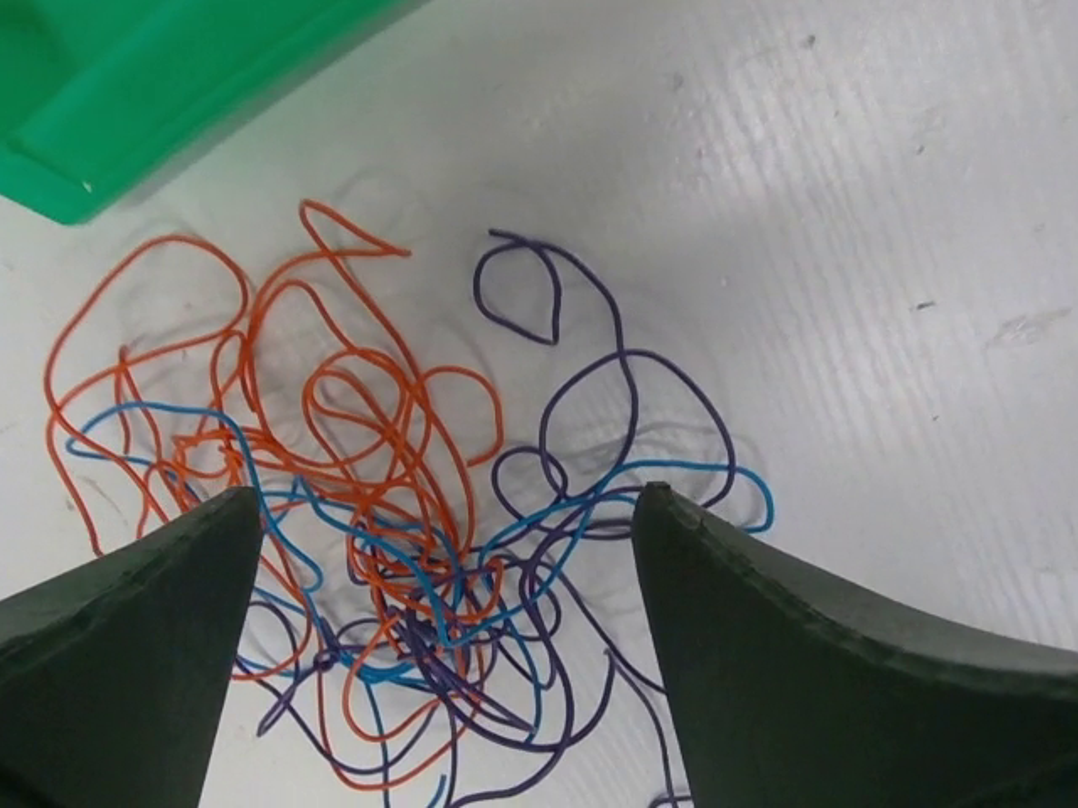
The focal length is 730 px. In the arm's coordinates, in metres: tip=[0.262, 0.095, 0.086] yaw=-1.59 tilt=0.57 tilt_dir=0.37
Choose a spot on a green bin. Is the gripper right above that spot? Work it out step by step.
Green bin: at (17, 127)
Going straight down, the gripper lands at: (497, 382)
Error right in the picture ≈ -0.112 m
Error up in the picture ≈ 0.071 m
Picture right, in the arm's axes = (cos(yaw), sin(yaw)) = (cos(-1.59), sin(-1.59)) = (-0.019, -1.000)
Picture up, in the arm's axes = (-sin(yaw), cos(yaw)) = (1.000, -0.019)
Move = error right * picture right + error up * picture up = -0.112 * (-0.019, -1.000) + 0.071 * (1.000, -0.019) = (0.073, 0.111) m
New position = tip + move = (0.262, 0.095) + (0.073, 0.111) = (0.335, 0.206) m
Length of the move = sqrt(0.073^2 + 0.111^2) = 0.133 m
Lined up (within 0.02 m)? 0.133 >= 0.02, so no
